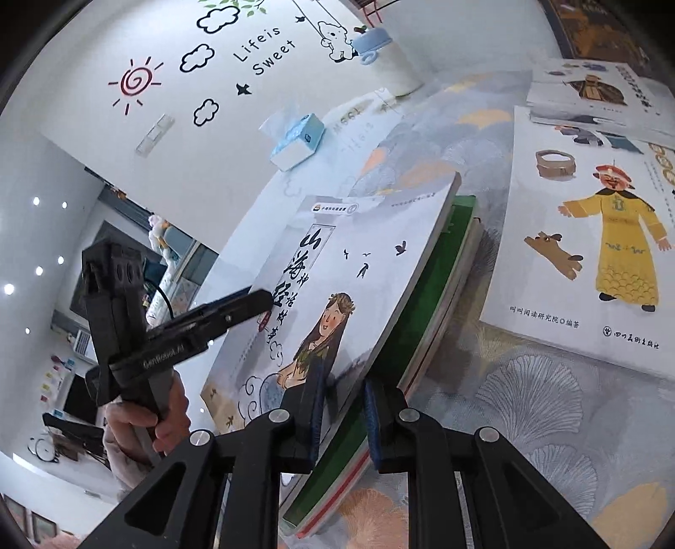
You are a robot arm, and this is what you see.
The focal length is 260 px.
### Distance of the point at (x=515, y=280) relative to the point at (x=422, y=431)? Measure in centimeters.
9.8

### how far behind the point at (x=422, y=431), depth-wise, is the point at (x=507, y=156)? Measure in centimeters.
8.1

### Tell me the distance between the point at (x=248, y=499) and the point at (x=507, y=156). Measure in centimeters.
24.1

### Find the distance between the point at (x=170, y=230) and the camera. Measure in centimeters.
138.7

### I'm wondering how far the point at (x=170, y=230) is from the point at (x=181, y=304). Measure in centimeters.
49.3

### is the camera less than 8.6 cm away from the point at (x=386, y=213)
nope

